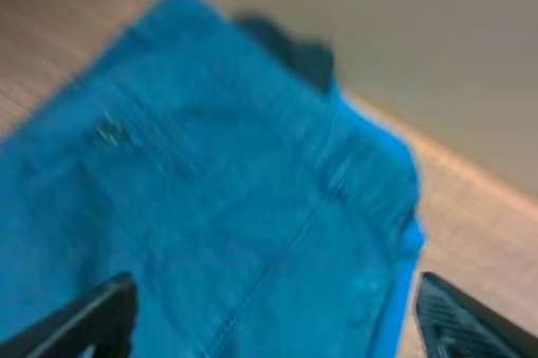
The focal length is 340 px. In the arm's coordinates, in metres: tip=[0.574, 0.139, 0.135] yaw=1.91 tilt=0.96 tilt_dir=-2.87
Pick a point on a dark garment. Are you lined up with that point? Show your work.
Dark garment: at (305, 57)
Spot straight below the gripper: (257, 323)
Gap right in the picture: about 0.030 m
Gap up in the picture: about 0.199 m
Picture right, in the arm's axes = (cos(yaw), sin(yaw)) = (cos(1.91), sin(1.91)) = (-0.333, 0.943)
Picture up, in the arm's axes = (-sin(yaw), cos(yaw)) = (-0.943, -0.333)
Move = gap right * picture right + gap up * picture up = 0.030 * (-0.333, 0.943) + 0.199 * (-0.943, -0.333) = (-0.198, -0.038) m
New position = tip + move = (0.574, 0.139) + (-0.198, -0.038) = (0.376, 0.101) m
Distance to move = sqrt((-0.198)^2 + (-0.038)^2) = 0.202 m
Lined up (within 0.02 m)? 0.202 >= 0.02, so no
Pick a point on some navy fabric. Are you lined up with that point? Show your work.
Navy fabric: at (186, 174)
Spot straight below the gripper: (257, 323)
Gap right in the picture: about -0.050 m
Gap up in the picture: about 0.087 m
Picture right, in the arm's axes = (cos(yaw), sin(yaw)) = (cos(1.91), sin(1.91)) = (-0.333, 0.943)
Picture up, in the arm's axes = (-sin(yaw), cos(yaw)) = (-0.943, -0.333)
Move = gap right * picture right + gap up * picture up = -0.050 * (-0.333, 0.943) + 0.087 * (-0.943, -0.333) = (-0.065, -0.076) m
New position = tip + move = (0.574, 0.139) + (-0.065, -0.076) = (0.509, 0.063) m
Distance to move = sqrt((-0.065)^2 + (-0.076)^2) = 0.100 m
Lined up (within 0.02 m)? 0.100 >= 0.02, so no
